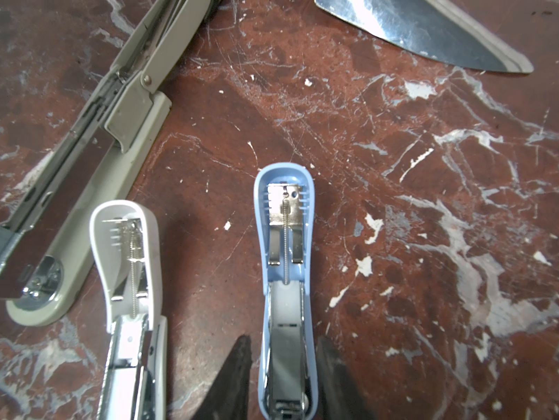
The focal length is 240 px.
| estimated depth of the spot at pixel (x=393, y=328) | 12.2cm. |
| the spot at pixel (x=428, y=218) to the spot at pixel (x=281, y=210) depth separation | 2.4cm. |
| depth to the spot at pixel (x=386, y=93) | 16.8cm. |
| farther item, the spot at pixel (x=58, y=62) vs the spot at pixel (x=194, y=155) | The spot at pixel (x=58, y=62). |
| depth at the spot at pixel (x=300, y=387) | 9.9cm. |
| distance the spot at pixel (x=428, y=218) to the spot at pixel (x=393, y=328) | 6.2cm. |
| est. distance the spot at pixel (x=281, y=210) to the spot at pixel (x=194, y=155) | 8.3cm. |
